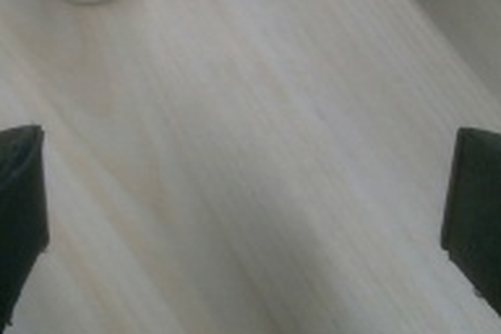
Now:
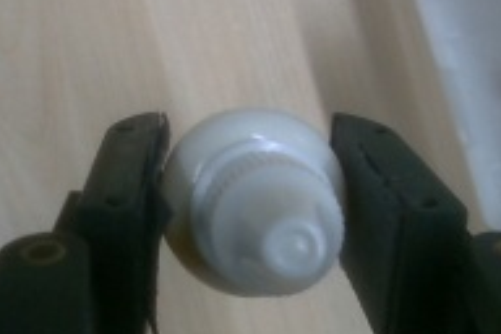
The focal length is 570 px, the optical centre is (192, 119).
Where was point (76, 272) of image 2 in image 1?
on the gripper
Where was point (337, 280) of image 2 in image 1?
hidden
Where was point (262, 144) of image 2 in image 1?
moved
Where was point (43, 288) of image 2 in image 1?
on the gripper
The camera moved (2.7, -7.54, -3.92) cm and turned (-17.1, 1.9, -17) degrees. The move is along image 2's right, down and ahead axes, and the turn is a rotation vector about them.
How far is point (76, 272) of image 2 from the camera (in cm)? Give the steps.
Same point in image 1: it moves with the camera, so can't triangulate
Depth by eye ~ 6.7 cm
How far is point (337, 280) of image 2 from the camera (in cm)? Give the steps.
Same point in image 1: hidden, so can't triangulate
Depth by eye ~ 19.5 cm
